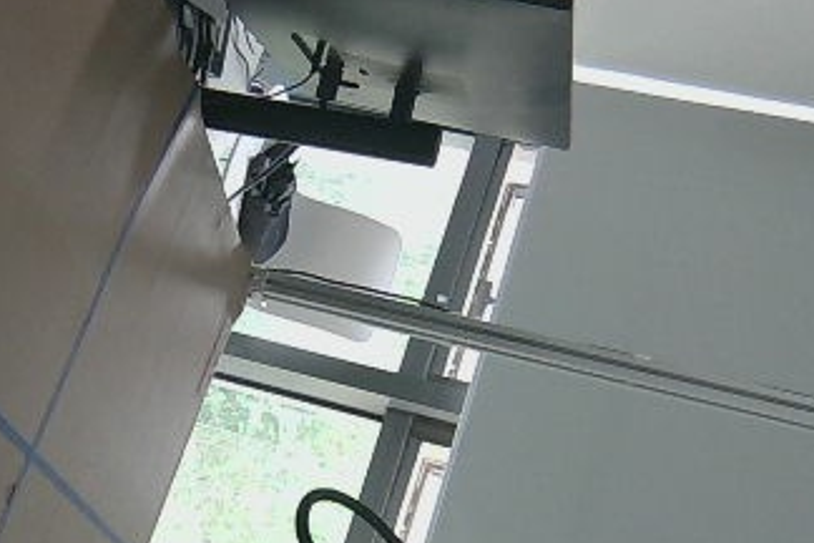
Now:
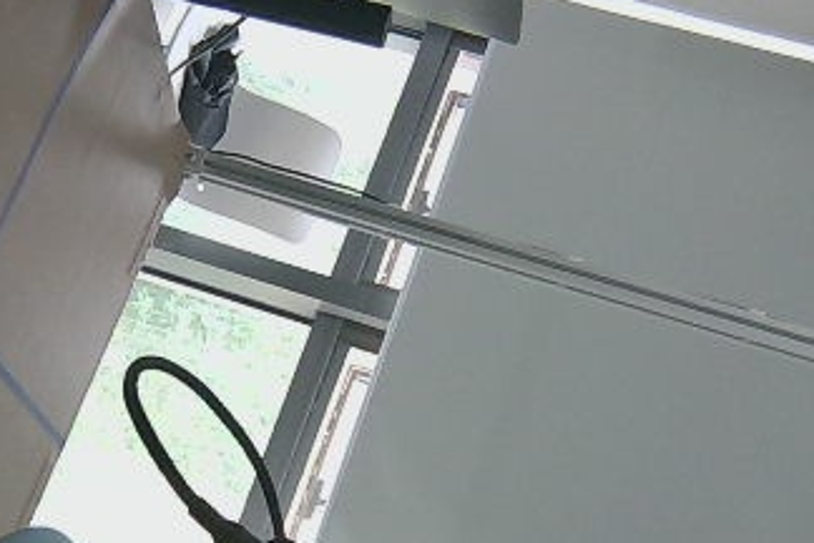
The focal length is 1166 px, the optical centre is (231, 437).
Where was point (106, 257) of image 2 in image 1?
[175, 379]
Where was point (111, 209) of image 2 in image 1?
[178, 335]
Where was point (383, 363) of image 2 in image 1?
[456, 461]
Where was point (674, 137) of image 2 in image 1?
[737, 216]
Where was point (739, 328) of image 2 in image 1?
out of view
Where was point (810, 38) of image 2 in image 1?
out of view
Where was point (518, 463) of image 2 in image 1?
out of view
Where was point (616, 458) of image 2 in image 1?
out of view
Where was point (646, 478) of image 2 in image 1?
out of view
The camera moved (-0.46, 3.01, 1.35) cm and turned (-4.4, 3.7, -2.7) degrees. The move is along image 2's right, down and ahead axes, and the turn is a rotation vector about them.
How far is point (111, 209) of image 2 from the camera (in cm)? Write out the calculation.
Match in image 1: (178, 335)
Lens distortion: small
Corrected for the turn = (178, 335) rotated by (4.4, -3.7, 2.7) degrees = (108, 239)
Parallax in y = 239 - 209 = 30 px
Pixels from centre = 239 - 437 = -198 px
Depth = (focal length * move down - pixels from centre * move ahead) / parallax = (1166 * 3.01 - (-198) * 1.35) / 30 = (3509.66 - (-267.3)) / 30 = 3776.96 / 30 = 125.9 cm
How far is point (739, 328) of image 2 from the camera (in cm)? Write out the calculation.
Match in image 1: out of view, so can't triangulate
Estimated depth ≈ 131.5 cm
